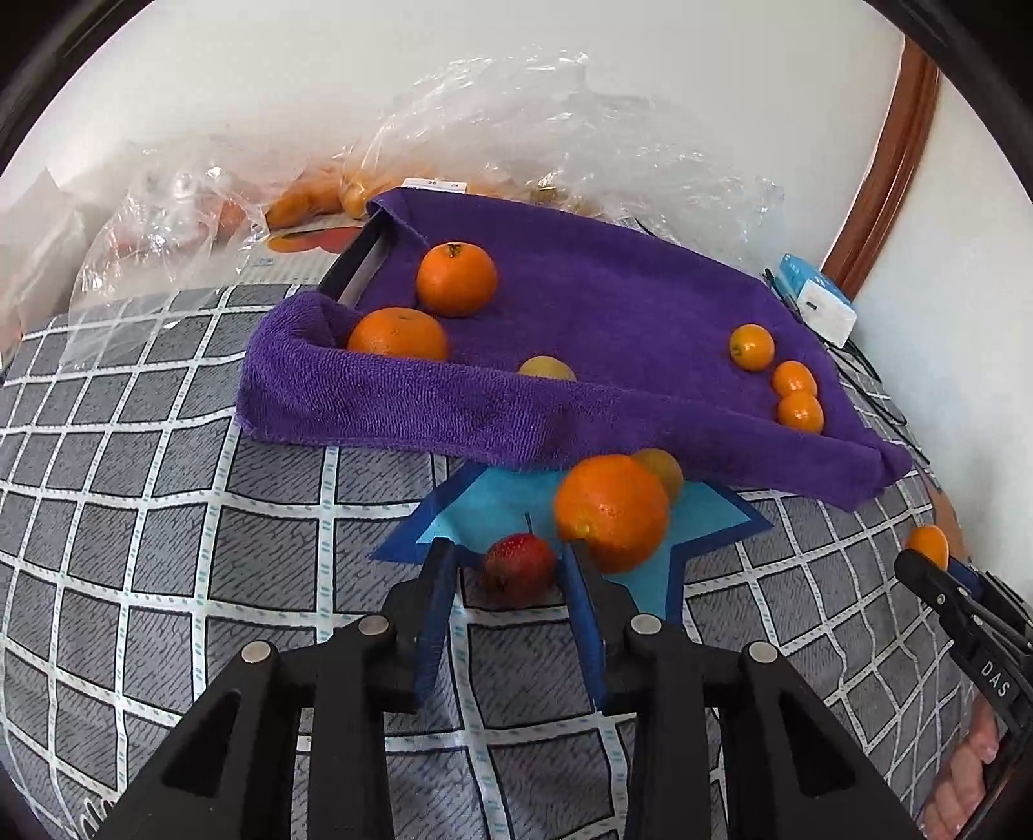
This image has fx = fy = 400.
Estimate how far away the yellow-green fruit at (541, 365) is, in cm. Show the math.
True size ~ 2.0 cm
Opposite edges: (523, 363), (571, 370)
Apparent size = sqrt((571 - 523)**2 + (370 - 363)**2) = 49 px
Distance = focal length * true size / apparent size = 400 * 2.0 / 49 = 16.3 cm
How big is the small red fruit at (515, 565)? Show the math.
True size ~ 2.2 cm
Opposite edges: (493, 544), (544, 594)
Apparent size = sqrt((544 - 493)**2 + (594 - 544)**2) = 71 px
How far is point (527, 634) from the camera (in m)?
0.115
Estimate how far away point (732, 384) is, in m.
0.218
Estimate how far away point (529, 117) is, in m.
0.276
